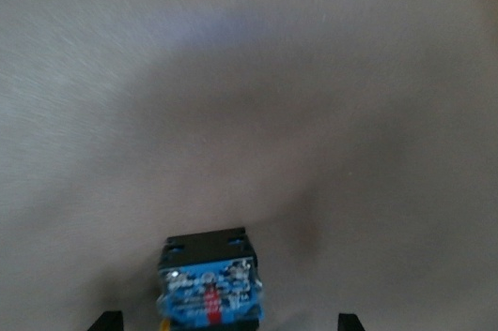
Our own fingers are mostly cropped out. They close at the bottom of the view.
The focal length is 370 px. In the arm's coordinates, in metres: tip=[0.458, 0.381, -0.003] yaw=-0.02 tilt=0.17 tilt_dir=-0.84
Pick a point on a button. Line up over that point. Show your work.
Button: pixel (212, 314)
Where the gripper would land: (234, 322)
Gap right in the picture ≈ -0.009 m
Gap up in the picture ≈ 0.024 m
Picture right, in the arm's axes = (cos(yaw), sin(yaw)) = (cos(-0.02), sin(-0.02)) = (1.000, -0.020)
Picture up, in the arm's axes = (-sin(yaw), cos(yaw)) = (0.020, 1.000)
Move = gap right × picture right + gap up × picture up = -0.009 × (1.000, -0.020) + 0.024 × (0.020, 1.000) = (-0.009, 0.024) m
Goal = tip + move = (0.458, 0.381) + (-0.009, 0.024) = (0.449, 0.405) m
Length of the move = √((-0.009)² + 0.024²) = 0.026 m
Already lined up (within 0.02 m)? 0.026 ≥ 0.02, so no
